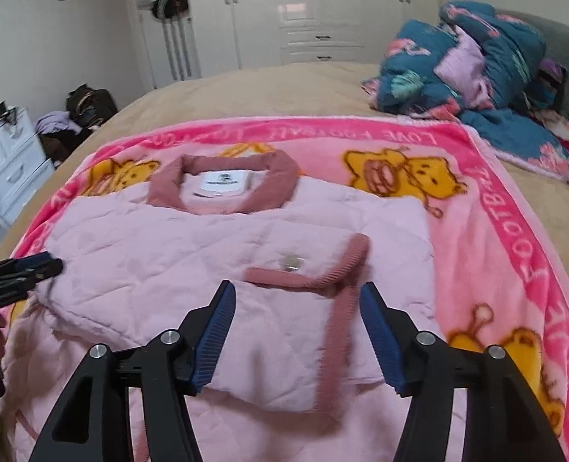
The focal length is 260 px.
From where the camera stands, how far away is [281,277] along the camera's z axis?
0.618 ft

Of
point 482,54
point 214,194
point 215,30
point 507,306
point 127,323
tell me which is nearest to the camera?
point 127,323

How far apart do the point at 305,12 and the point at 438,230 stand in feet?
7.763

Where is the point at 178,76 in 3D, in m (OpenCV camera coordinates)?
(-1.336, -1.875, 2.587)

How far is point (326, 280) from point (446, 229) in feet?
0.740

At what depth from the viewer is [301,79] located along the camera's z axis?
994 millimetres

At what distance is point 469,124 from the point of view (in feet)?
1.684

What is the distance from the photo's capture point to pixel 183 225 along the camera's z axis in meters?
0.251

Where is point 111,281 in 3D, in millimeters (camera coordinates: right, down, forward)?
(-167, 50, 207)

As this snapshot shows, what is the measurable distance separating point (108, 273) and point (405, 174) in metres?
0.445

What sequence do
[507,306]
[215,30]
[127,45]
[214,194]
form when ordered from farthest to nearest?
[127,45], [215,30], [214,194], [507,306]

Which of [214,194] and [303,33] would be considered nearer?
[214,194]

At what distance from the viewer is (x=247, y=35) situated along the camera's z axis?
6.035ft

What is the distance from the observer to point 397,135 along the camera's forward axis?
1.677 ft

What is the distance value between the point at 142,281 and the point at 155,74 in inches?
134.25

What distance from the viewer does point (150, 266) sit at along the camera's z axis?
218 millimetres

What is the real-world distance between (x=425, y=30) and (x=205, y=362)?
1.067 m

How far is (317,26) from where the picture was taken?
1.780 m

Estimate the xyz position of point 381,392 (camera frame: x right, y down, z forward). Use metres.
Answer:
(0.071, 0.123, 0.158)

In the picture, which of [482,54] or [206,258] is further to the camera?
[482,54]

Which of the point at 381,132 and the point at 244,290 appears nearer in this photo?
the point at 244,290

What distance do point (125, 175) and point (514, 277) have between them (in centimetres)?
71.9

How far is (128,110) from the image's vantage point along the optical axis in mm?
1010
